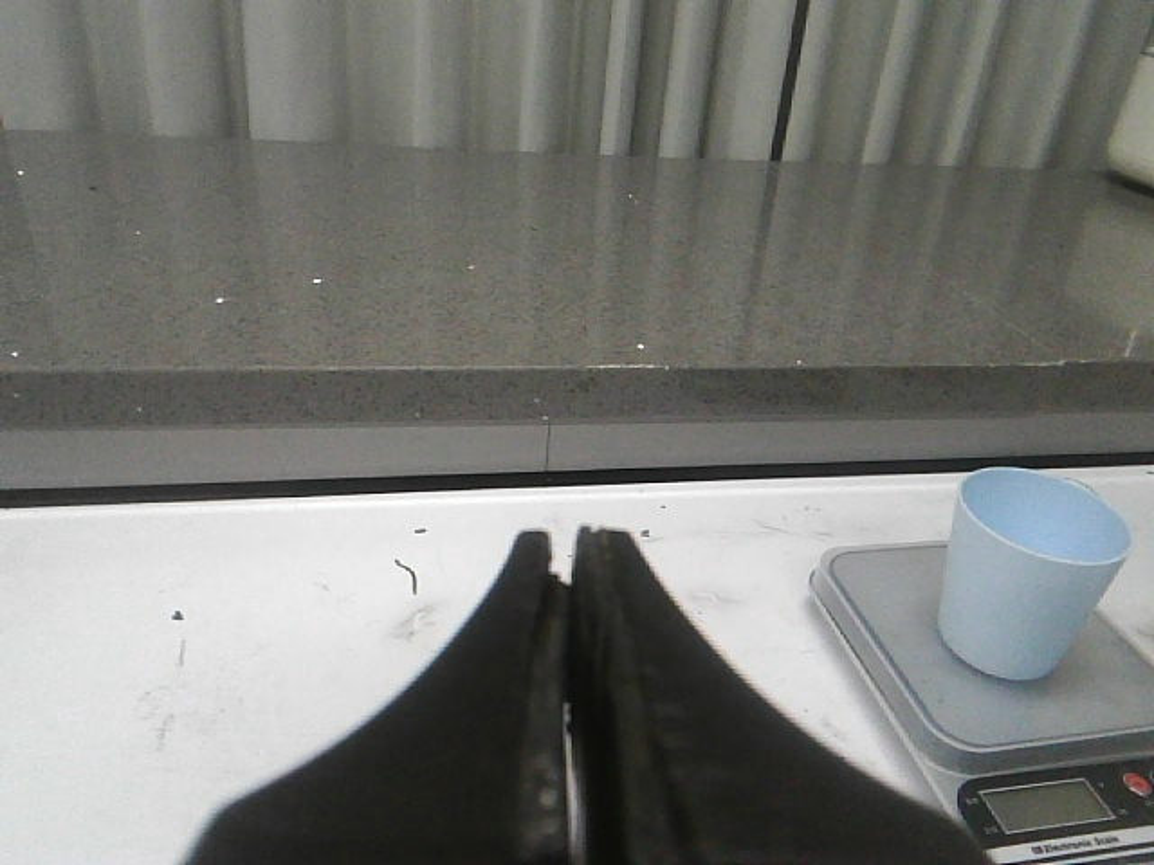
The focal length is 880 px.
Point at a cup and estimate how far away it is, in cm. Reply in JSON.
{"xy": [1035, 559], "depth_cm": 38.5}
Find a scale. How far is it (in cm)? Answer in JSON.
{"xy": [1039, 764], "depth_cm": 40.4}
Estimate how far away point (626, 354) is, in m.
0.604
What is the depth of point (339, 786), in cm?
6.2
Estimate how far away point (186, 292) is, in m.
0.647
